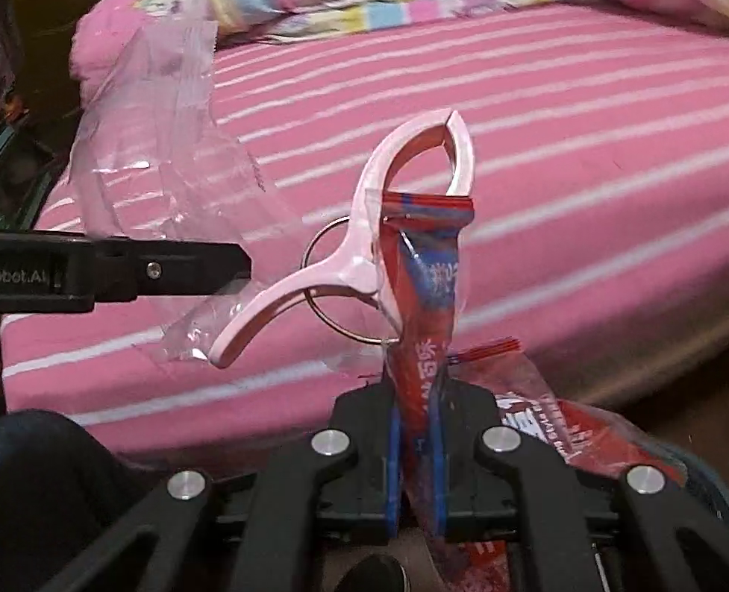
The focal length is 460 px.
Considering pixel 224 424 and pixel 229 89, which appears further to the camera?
pixel 229 89

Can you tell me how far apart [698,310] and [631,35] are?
0.46 meters

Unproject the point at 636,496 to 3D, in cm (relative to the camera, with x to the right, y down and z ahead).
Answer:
(4.3, 3.4, 6.0)

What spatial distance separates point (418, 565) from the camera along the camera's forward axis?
0.64 m

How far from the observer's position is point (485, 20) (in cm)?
65.2

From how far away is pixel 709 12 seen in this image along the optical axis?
0.51 meters

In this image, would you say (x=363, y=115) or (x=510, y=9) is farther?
(x=510, y=9)

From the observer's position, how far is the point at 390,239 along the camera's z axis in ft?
0.37

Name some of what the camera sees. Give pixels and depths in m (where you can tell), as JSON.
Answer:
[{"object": "pink clothes clip", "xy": [404, 182]}, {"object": "bag", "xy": [165, 137]}, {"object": "pink striped sheet", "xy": [560, 100], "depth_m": 0.456}]

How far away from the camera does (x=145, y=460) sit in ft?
1.30

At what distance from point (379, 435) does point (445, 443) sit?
1.3 centimetres

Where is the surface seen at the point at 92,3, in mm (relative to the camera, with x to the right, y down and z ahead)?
(-1169, -1141, 1364)

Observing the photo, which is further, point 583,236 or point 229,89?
point 229,89

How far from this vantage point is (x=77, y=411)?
38.0cm

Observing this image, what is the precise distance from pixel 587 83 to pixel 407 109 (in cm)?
23.0

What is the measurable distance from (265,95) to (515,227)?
426 mm

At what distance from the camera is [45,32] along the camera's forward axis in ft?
4.53

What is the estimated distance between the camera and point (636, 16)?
599 mm
